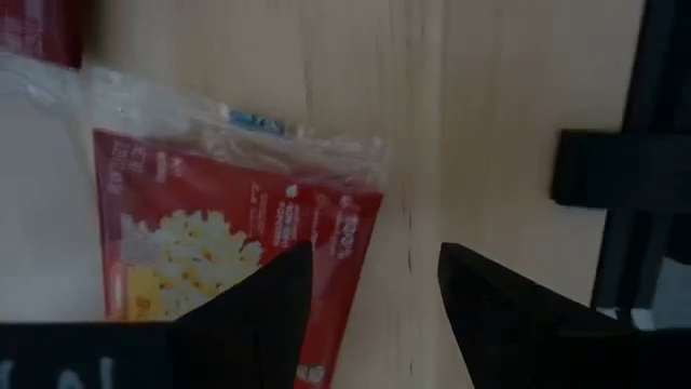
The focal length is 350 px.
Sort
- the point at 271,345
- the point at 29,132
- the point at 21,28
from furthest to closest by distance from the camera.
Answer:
1. the point at 29,132
2. the point at 21,28
3. the point at 271,345

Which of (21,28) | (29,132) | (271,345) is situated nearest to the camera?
(271,345)

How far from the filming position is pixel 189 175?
12.7 cm

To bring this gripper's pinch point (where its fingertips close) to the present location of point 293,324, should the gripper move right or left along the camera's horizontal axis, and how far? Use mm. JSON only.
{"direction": "left", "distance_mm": 23}

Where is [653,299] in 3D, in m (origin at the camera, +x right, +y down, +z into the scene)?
(0.121, 0.040, 0.136)

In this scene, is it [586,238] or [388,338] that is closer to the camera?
[586,238]

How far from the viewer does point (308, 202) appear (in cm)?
12.8

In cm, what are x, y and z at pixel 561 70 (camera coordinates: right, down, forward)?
(7.2, -4.2, 11.6)

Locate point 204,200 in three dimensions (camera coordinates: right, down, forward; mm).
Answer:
(-53, 1, 129)

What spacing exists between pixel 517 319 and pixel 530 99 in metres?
0.084

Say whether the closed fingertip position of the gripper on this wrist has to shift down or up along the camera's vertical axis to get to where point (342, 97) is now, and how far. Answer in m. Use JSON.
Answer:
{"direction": "up", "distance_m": 0.055}

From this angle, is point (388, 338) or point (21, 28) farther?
point (388, 338)

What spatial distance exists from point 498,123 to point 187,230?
121mm

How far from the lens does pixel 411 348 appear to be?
155mm

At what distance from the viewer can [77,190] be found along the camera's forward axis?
0.145m

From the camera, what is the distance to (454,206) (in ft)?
0.438

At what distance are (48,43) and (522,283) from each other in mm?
157

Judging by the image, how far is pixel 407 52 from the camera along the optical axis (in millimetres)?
118

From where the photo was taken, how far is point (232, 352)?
0.160 feet

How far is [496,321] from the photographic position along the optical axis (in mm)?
73

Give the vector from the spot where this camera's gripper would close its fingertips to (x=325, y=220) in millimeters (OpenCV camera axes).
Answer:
(-18, -10, 20)

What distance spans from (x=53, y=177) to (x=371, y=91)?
0.136 m

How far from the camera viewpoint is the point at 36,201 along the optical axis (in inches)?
5.84

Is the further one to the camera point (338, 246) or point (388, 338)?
point (388, 338)

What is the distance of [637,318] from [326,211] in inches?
5.21

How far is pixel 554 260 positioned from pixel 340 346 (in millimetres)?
97

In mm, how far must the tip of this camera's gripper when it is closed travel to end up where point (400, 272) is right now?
38
